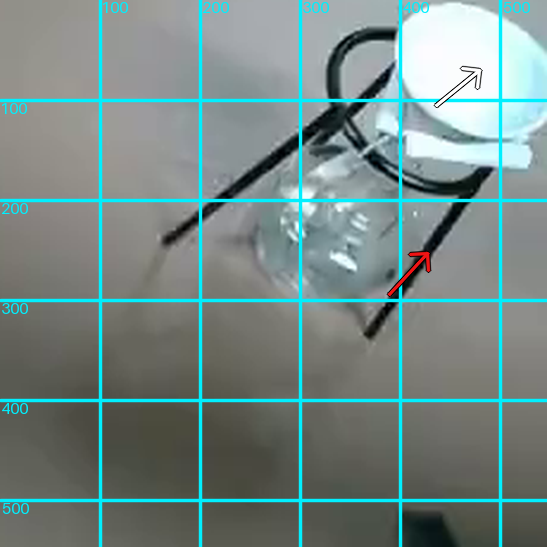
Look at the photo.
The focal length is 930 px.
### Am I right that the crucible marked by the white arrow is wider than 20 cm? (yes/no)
No

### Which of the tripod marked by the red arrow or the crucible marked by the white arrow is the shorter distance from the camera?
The crucible

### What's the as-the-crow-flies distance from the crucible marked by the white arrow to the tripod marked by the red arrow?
9.5 cm

